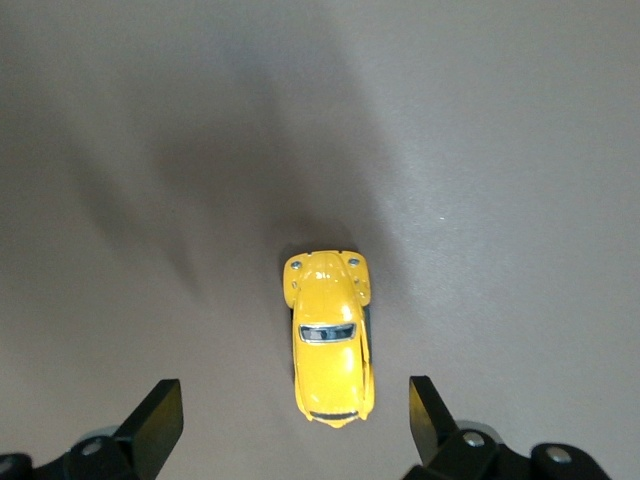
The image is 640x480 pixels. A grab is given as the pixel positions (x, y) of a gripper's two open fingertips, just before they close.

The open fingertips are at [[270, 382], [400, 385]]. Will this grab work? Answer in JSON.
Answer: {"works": true}

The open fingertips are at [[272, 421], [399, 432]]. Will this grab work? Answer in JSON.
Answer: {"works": false, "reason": "slips"}

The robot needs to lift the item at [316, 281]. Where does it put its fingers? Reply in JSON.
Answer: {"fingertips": [[276, 340], [386, 334]]}

